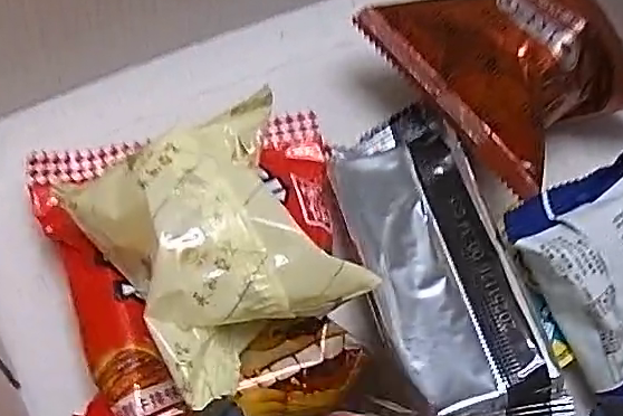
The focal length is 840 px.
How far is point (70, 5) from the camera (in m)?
0.26
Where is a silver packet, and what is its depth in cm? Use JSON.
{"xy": [449, 296], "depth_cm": 25.8}
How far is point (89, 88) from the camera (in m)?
0.30
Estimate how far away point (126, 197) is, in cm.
21.4
